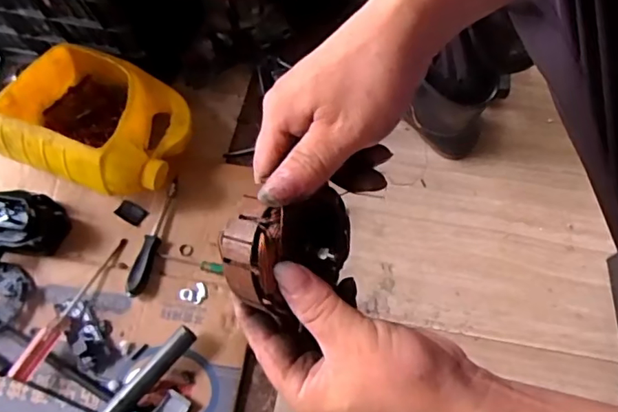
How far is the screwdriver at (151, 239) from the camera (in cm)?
70.3
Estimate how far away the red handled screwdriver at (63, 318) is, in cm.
65.8
